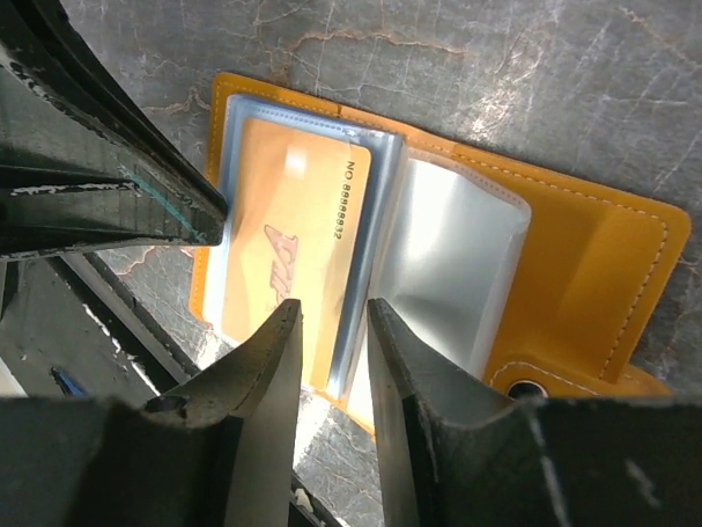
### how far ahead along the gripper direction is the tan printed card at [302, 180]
Counting only the direction the gripper points, the tan printed card at [302, 180] is ahead of the jaw tips by 4.0 cm.

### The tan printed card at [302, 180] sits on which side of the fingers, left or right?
To reach the tan printed card at [302, 180], the hand has to go left.

